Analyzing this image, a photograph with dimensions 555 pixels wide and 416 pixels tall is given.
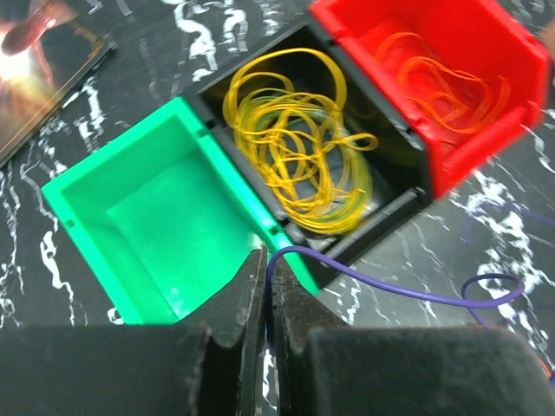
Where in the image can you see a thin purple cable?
(399,290)

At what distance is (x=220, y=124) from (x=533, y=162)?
289mm

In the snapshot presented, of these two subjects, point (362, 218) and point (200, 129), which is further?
point (362, 218)

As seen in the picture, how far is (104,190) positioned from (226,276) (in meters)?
0.12

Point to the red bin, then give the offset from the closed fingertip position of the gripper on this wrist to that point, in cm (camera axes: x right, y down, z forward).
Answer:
[511,52], offset (18.9, -14.3, 14.8)

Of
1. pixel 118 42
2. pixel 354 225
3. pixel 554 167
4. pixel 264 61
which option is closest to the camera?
pixel 264 61

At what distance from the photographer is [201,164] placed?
1.129 feet

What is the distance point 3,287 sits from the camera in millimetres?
329

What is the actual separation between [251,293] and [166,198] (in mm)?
261

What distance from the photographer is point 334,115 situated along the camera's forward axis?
32.8 centimetres

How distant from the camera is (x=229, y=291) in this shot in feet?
0.32

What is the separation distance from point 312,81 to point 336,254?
0.16 meters

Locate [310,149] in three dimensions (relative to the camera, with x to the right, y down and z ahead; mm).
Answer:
(31, -54, 346)

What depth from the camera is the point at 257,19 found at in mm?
377

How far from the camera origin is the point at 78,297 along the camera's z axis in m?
0.33

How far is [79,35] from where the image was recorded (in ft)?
1.20

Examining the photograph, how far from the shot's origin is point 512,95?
0.32m

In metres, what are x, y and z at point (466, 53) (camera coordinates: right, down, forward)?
(0.167, -0.137, 0.331)

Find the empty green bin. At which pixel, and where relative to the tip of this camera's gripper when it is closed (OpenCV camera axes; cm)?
(146, 216), offset (-11.3, -1.2, 18.6)

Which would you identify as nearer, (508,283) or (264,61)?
(264,61)
